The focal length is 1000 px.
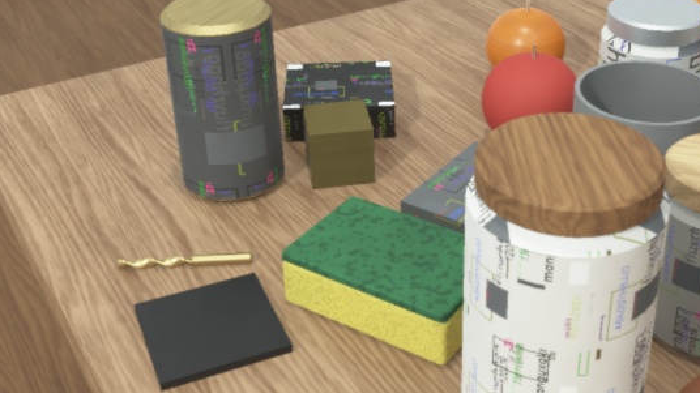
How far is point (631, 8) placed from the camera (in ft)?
2.116

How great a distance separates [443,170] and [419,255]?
97 millimetres

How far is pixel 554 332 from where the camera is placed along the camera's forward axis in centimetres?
38.8

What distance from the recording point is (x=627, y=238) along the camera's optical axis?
0.371m

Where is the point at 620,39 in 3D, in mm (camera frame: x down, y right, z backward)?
(-102, 177, -640)

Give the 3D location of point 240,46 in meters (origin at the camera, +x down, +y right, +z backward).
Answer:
(-0.088, -0.064, -0.593)

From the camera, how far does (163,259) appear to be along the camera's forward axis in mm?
596

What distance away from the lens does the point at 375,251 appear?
1.780 ft

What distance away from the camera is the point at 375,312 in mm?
523

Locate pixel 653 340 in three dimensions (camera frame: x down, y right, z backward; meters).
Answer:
(0.076, 0.160, -0.521)

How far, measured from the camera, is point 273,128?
640 millimetres

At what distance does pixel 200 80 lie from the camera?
602 mm

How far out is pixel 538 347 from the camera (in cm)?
39.4
